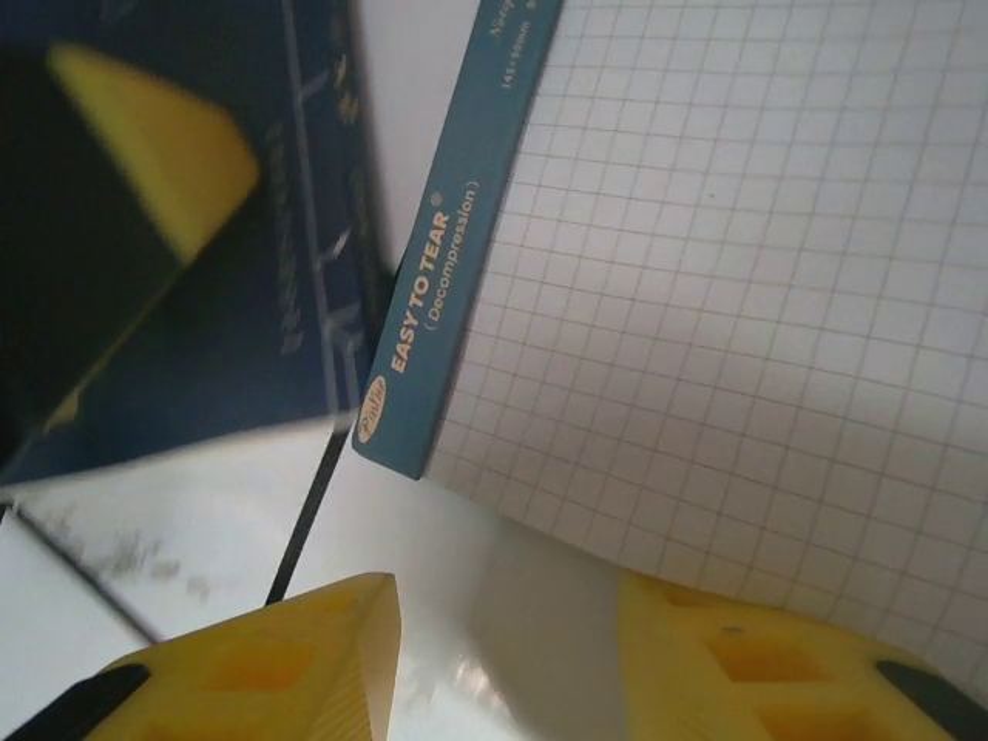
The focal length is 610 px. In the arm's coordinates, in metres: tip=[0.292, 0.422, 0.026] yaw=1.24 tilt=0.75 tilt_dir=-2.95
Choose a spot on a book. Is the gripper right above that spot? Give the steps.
Book: pixel (263, 338)
Going straight down, the gripper lands at: (539, 588)
Error right in the picture ≈ -0.057 m
Error up in the picture ≈ 0.049 m
Picture right, in the arm's axes = (cos(yaw), sin(yaw)) = (cos(1.24), sin(1.24)) = (0.325, 0.946)
Picture up, in the arm's axes = (-sin(yaw), cos(yaw)) = (-0.946, 0.325)
Move = error right · picture right + error up · picture up = -0.057 · (0.325, 0.946) + 0.049 · (-0.946, 0.325) = (-0.065, -0.038) m
New position = tip + move = (0.292, 0.422) + (-0.065, -0.038) = (0.227, 0.384) m
Length of the move = √((-0.065)² + (-0.038)²) = 0.075 m
Lined up (within 0.02 m)? 0.075 ≥ 0.02, so no
